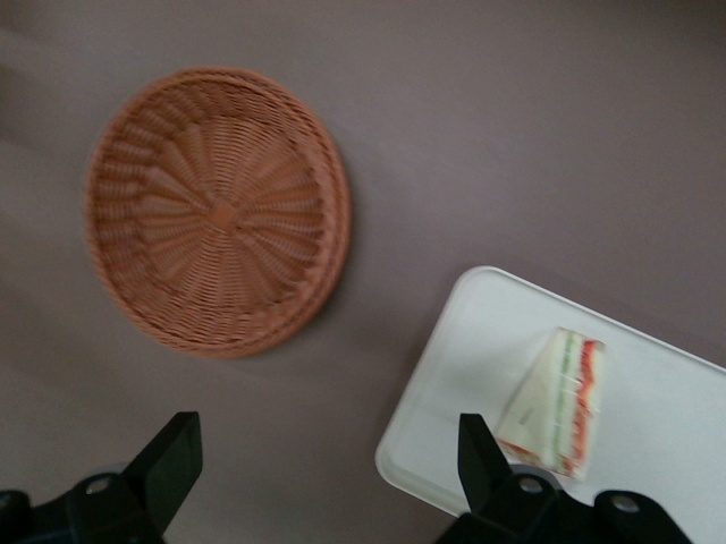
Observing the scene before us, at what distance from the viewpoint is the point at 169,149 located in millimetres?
490

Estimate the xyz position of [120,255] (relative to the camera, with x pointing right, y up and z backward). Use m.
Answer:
(-0.274, 0.025, -0.488)

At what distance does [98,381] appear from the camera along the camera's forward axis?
54.3cm

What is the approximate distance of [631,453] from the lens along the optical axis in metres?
0.452

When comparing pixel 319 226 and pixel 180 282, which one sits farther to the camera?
pixel 180 282

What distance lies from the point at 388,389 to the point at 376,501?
0.134 meters

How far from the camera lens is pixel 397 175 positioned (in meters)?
0.466

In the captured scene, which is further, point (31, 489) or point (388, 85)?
point (31, 489)

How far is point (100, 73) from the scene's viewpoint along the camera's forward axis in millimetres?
508

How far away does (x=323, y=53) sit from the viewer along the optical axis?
0.467 m

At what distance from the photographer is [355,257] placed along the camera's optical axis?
0.480 m

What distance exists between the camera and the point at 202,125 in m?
0.482

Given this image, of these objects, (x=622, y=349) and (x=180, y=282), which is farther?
(x=180, y=282)

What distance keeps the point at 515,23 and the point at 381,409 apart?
42.6 centimetres

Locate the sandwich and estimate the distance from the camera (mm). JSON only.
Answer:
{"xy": [559, 399], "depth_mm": 441}

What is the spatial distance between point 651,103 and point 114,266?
1.896 feet

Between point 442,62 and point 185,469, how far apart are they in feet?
1.451

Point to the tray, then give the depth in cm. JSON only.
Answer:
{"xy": [454, 375], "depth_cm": 47.2}

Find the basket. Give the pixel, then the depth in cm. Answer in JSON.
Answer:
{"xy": [216, 210], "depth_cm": 48.7}

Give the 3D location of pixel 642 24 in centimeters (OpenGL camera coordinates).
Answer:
(26.4, 24.3, -41.9)
